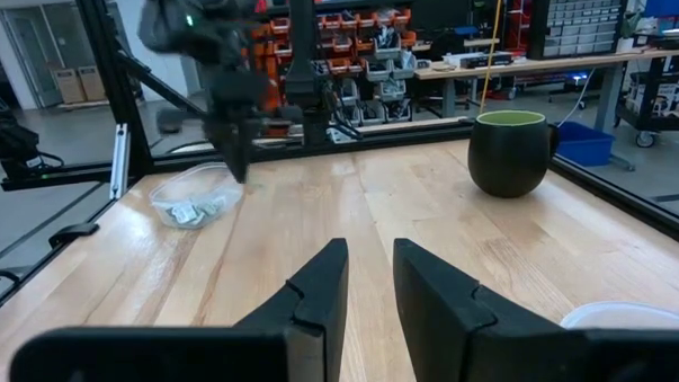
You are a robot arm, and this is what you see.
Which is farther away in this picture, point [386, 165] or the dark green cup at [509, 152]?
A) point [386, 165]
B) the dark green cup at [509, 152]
A
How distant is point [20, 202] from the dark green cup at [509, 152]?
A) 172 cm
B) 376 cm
B
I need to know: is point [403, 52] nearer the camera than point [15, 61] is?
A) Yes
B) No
A
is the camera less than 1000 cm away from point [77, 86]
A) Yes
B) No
A
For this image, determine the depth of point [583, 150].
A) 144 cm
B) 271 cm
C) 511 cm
B
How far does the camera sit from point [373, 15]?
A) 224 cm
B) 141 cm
A
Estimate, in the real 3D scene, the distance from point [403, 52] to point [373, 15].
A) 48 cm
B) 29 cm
B
